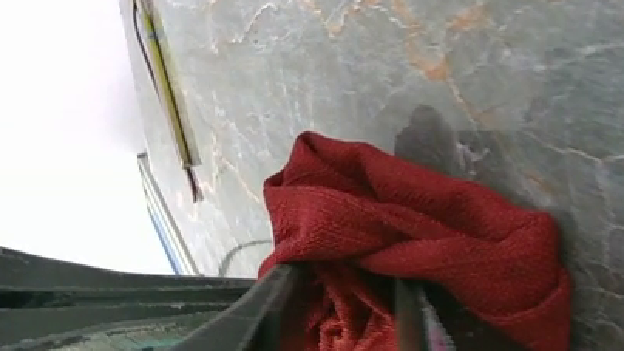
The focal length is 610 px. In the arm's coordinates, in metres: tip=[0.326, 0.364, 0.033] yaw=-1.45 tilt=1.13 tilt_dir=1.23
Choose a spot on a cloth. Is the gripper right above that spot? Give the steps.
Cloth: at (357, 212)
Spot straight below the gripper: (420, 245)
Offset right in the image ≈ 0.015 m (measured in the arm's xy plane; from this camera angle, the point appears left of the landing spot)
Offset up in the image ≈ 0.022 m
Image right, in the arm's axes = (cos(yaw), sin(yaw)) = (cos(-1.45), sin(-1.45)) = (0.121, -0.993)
Image up, in the arm's axes = (-sin(yaw), cos(yaw)) = (0.993, 0.121)
Move = offset right * image right + offset up * image up = 0.015 * (0.121, -0.993) + 0.022 * (0.993, 0.121) = (0.024, -0.012) m
Goal = tip + move = (0.326, 0.364) + (0.024, -0.012) = (0.350, 0.352) m
Length of the move = sqrt(0.024^2 + (-0.012)^2) = 0.027 m
Lined up (within 0.02 m)? 0.027 >= 0.02, so no
